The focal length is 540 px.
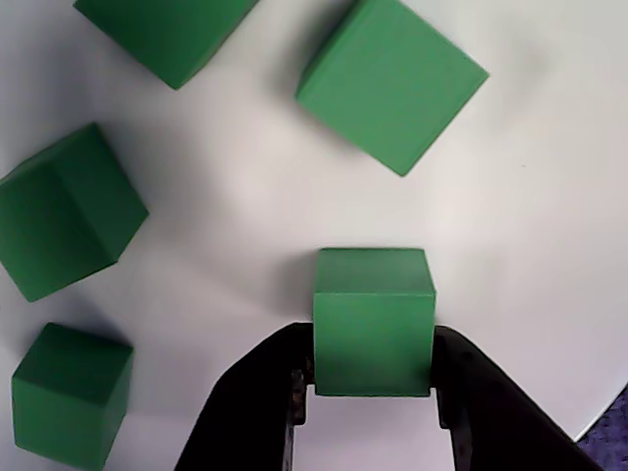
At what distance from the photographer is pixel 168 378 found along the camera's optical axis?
117 millimetres

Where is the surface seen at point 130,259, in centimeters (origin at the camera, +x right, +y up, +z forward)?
(-4.7, -0.6, 10.5)

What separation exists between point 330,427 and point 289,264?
46 mm

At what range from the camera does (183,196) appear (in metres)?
0.100

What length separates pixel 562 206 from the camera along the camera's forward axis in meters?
0.101

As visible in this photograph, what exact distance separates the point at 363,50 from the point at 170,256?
0.200 ft

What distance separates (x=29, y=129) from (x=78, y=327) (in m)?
0.048

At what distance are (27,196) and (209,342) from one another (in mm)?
54

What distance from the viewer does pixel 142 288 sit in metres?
0.108

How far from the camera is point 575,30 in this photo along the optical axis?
86mm

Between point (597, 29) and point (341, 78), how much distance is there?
54mm

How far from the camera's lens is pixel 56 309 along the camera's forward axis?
10.8cm

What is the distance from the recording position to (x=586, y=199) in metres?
0.100

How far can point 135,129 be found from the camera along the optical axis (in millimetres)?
93

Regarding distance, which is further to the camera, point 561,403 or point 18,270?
point 561,403

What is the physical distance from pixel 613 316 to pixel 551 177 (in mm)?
40

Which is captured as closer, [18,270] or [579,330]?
[18,270]

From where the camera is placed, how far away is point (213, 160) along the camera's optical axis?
97 mm

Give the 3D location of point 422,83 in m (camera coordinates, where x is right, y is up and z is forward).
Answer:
(0.009, 0.020, 0.070)

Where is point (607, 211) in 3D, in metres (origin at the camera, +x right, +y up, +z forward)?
(0.053, 0.004, 0.101)
